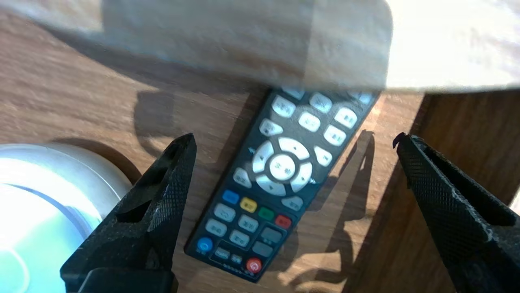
| length of the black remote control | 0.112m |
| width across the black remote control | 0.046m |
| lens-to-white round container distance | 0.101m |
| point-to-point distance the white round container–the black remote control | 0.100m |
